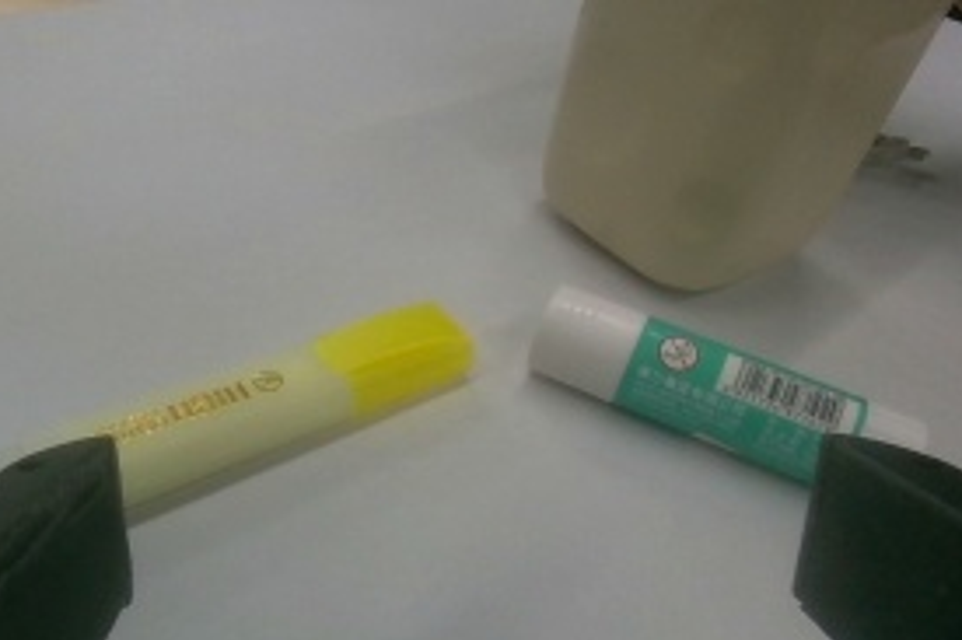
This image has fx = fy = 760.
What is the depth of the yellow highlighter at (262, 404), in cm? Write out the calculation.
True size ≈ 2.3 cm
Endpoints: (250, 372), (284, 457)
Apparent size = √((284 − 250)² + (457 − 372)²) = 92 px
Distance = focal length × true size / apparent size = 760 × 2.3 / 92 = 19.0 cm
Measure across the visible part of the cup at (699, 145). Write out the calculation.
True size ≈ 9.8 cm
Endpoints: (547, 145), (869, 145)
Apparent size = 869 − 547 = 322 px
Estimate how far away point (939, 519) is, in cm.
7.3
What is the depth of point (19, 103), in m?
0.300
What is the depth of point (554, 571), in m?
0.173
